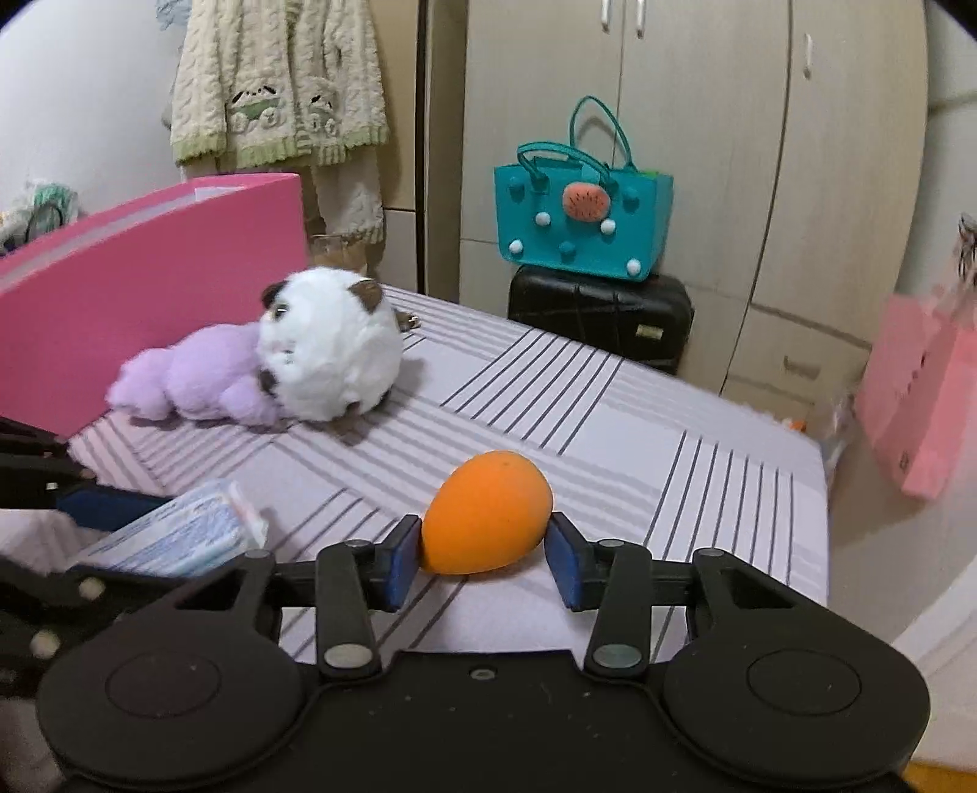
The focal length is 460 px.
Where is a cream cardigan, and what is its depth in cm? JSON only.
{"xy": [276, 81], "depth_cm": 71.8}
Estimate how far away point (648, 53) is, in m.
0.636
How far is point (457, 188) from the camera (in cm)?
102.7
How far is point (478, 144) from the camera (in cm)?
89.2
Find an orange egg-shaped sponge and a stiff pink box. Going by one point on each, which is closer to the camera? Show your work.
Orange egg-shaped sponge: at (490, 510), depth ≈ 13.9 cm
Stiff pink box: at (177, 260), depth ≈ 23.7 cm
Depths: 13.9 < 23.7
Closer to the camera: orange egg-shaped sponge
